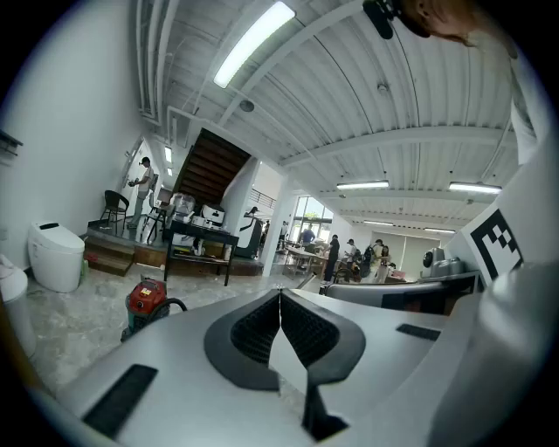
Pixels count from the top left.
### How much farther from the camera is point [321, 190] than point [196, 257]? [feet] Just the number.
7.9

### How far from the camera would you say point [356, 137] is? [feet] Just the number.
5.7

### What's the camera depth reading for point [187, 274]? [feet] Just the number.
6.1

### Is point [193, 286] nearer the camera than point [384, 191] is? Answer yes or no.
Yes

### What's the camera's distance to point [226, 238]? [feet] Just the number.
6.3

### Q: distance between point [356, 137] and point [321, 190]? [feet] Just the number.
8.2

